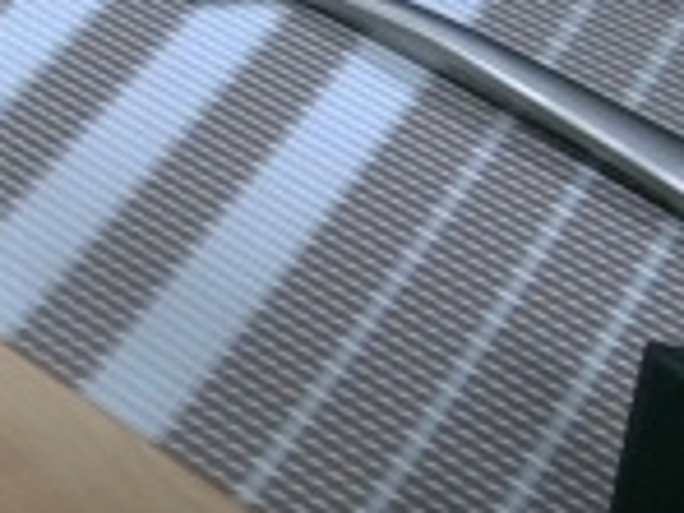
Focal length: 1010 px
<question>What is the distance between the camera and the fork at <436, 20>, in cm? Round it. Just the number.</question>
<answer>15</answer>
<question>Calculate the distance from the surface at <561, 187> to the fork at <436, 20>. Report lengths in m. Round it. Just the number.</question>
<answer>0.03</answer>
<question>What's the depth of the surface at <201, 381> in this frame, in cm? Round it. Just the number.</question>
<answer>12</answer>
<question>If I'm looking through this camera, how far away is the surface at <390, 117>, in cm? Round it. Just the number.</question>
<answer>15</answer>
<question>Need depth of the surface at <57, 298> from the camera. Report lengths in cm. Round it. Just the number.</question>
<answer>12</answer>
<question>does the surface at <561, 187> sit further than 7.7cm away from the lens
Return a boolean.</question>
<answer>True</answer>
